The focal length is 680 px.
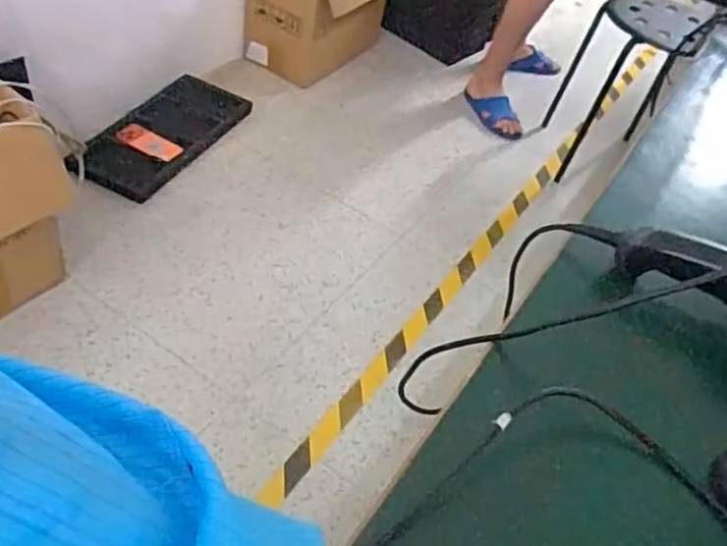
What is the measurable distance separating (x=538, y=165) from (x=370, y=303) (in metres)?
0.688

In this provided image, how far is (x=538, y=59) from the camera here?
2.106 m

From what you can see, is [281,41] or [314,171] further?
[281,41]

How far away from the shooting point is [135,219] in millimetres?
1465

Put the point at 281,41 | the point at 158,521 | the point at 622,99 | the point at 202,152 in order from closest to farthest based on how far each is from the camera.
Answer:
1. the point at 158,521
2. the point at 202,152
3. the point at 281,41
4. the point at 622,99

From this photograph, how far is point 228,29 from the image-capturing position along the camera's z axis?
1.865 metres

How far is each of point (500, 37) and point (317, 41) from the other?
513 mm

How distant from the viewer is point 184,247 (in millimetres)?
1442

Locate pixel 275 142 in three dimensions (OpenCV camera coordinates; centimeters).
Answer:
(-22.2, -32.8, 171.5)

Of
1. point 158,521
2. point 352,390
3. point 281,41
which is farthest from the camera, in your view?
point 281,41

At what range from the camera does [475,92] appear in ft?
6.447

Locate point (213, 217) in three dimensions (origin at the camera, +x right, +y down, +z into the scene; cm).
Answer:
(-33.1, -12.3, 150.3)

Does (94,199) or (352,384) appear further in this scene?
(94,199)

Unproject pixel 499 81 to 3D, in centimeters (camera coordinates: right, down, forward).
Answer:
(39.1, -55.2, 195.8)

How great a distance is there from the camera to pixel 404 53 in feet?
6.927

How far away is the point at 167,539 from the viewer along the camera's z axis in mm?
218

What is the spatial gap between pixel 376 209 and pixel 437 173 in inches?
9.35

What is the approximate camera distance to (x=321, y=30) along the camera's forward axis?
179.1 cm

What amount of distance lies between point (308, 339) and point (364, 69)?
39.65 inches

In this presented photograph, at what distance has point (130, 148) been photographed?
158.2 cm

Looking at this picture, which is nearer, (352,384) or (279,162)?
(352,384)

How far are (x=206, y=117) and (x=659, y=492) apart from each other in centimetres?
148.2

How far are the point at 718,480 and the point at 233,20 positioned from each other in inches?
68.17
